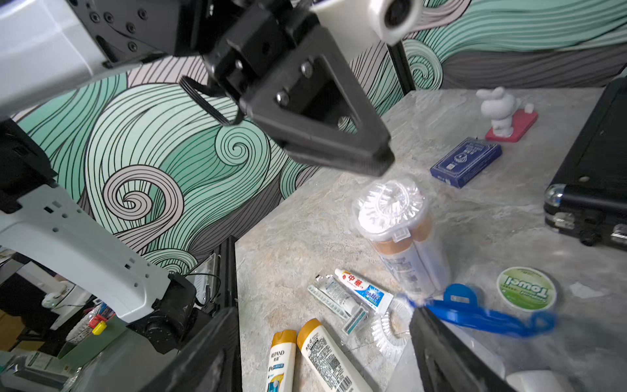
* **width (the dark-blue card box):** 0.063m
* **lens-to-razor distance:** 0.330m
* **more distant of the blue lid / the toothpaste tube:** The toothpaste tube
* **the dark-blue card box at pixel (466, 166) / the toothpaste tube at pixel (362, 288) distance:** 0.255m
